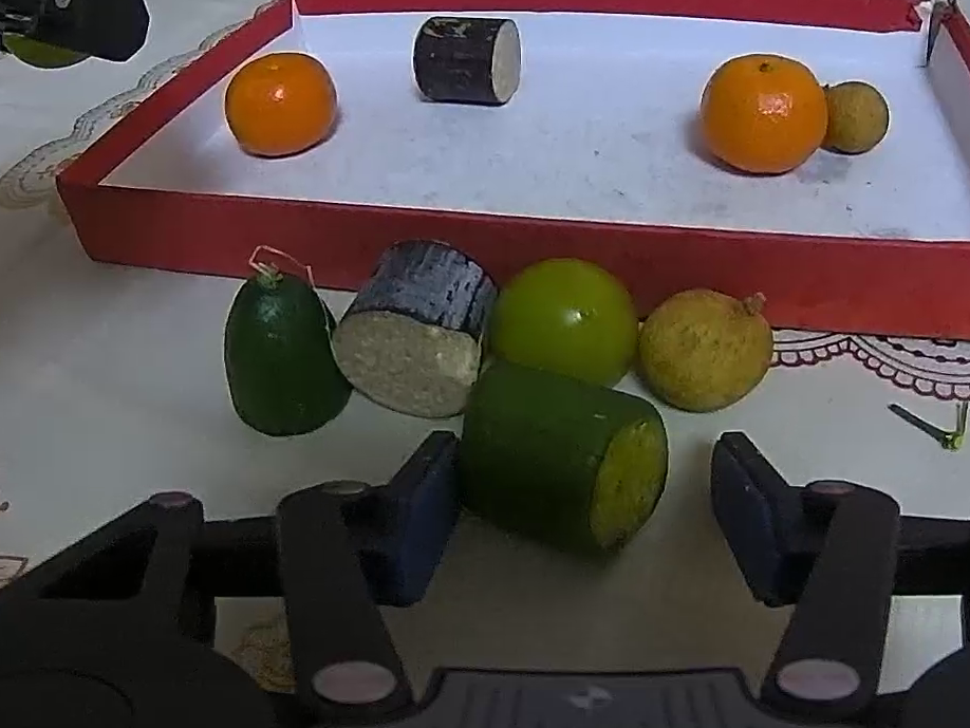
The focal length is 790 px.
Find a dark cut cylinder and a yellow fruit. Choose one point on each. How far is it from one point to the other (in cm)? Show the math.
Dark cut cylinder: pixel (467, 61), depth ≈ 29.1 cm
Yellow fruit: pixel (707, 349), depth ≈ 17.1 cm
Gap across the image ≈ 11.9 cm
Depth gap = 29.1 - 17.1 = 12.0 cm
Straight-line distance = sqrt(gap across the image^2 + depth gap^2) = sqrt(11.9^2 + 12.0^2) = 16.9 cm
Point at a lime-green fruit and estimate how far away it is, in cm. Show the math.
Pixel: (565, 317)
Edge pixels: (497, 298), (637, 336)
Size in the image = sqrt((637 - 497)^2 + (336 - 298)^2) = 145 px
Real size ≈ 3.2 cm
Distance = focal length * real size / size in the image = 790 * 3.2 / 145 = 17.4 cm
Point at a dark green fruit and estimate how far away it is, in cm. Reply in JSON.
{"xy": [279, 359], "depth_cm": 16.8}
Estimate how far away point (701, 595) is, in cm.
14.3
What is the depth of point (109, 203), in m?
0.218
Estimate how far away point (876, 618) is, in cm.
6.4
